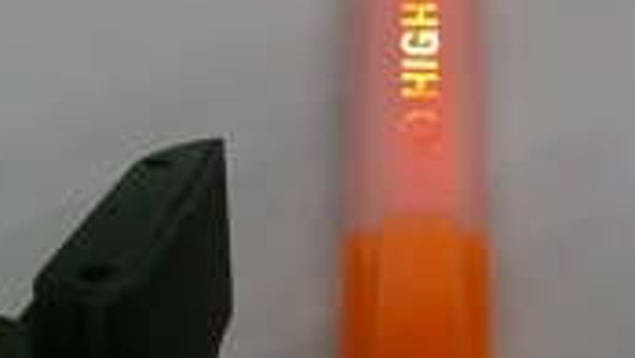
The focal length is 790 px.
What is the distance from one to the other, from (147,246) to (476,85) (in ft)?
0.256

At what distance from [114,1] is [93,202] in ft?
0.135

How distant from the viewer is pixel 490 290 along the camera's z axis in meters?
0.138

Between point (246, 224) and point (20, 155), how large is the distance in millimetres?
43

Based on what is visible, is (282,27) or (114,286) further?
(282,27)

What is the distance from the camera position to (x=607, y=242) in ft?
0.458

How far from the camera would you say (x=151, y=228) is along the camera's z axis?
82 millimetres

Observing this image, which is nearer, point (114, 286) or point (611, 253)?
point (114, 286)

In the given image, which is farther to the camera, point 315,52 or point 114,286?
point 315,52

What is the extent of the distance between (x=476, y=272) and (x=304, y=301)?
3.1 cm

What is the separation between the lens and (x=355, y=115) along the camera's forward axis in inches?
5.47

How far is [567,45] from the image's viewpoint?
0.503 feet

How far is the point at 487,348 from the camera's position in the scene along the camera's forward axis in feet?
0.403

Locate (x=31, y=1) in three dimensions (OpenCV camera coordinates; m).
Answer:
(-0.055, -0.034, 0.160)

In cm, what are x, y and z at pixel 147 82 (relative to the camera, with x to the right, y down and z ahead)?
(-3.1, -1.8, 15.3)

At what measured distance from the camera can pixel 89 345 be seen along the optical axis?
0.232 ft

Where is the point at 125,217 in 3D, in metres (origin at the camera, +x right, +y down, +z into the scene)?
(-0.020, 0.004, 0.084)

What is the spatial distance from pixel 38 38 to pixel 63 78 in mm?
10

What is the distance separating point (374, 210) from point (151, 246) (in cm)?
5.7

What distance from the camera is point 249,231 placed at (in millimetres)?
143

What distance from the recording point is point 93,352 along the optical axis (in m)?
0.071
